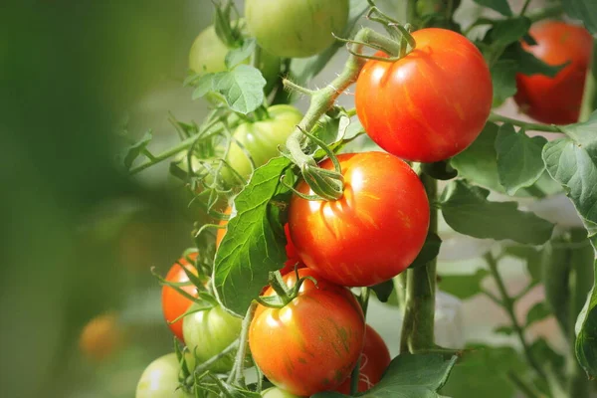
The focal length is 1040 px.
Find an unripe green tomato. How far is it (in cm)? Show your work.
Pixel: (216, 56)
Opposite edges: (191, 48), (279, 71)
Size in pixels = √((279 − 191)² + (71 − 48)²) = 91 px
True size ≈ 5.6 cm
Distance from the camera = focal length × true size / size in pixels = 1040 × 5.6 / 91 = 64.0 cm
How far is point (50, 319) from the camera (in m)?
0.27
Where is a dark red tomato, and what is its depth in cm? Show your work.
Pixel: (362, 221)
Opposite edges: (304, 263), (420, 180)
Size in pixels = √((420 − 304)² + (263 − 180)²) = 143 px
True size ≈ 6.8 cm
Distance from the camera = focal length × true size / size in pixels = 1040 × 6.8 / 143 = 49.5 cm
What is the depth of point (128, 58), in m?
0.28
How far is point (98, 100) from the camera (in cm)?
27.3
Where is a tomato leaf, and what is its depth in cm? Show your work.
Pixel: (250, 241)
Opposite edges: (232, 310), (272, 159)
Size in pixels = √((272 − 232)² + (310 − 159)²) = 156 px
True size ≈ 7.7 cm
Distance from the camera = focal length × true size / size in pixels = 1040 × 7.7 / 156 = 51.3 cm
